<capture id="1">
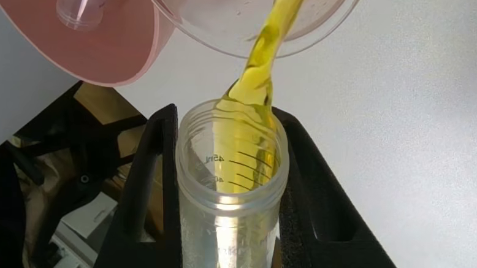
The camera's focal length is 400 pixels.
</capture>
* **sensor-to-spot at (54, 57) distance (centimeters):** 25.6
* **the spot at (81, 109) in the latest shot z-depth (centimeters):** 120.6
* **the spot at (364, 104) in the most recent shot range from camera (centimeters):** 25.5
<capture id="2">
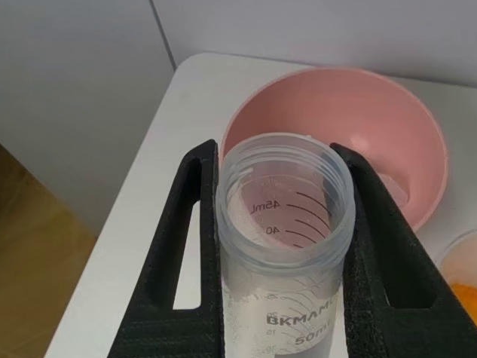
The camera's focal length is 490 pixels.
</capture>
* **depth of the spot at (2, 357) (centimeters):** 120.5
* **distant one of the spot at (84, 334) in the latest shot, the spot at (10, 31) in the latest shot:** spot at (10, 31) in the latest shot
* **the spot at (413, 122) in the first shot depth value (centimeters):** 24.6
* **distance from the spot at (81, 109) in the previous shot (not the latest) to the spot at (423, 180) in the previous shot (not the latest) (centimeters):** 112.6
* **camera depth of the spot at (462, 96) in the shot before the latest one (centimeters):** 22.1
